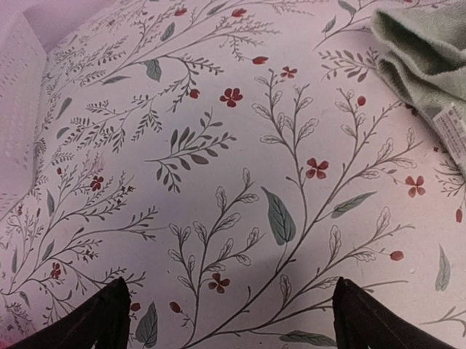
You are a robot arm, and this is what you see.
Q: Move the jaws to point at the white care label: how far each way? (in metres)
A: 0.116 metres to the right and 0.067 metres up.
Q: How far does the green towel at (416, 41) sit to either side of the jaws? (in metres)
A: Probably 0.115 metres to the right.
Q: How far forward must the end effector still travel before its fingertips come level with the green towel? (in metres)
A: Approximately 0.072 metres.
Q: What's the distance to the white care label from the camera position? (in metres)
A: It's 0.099 metres away.
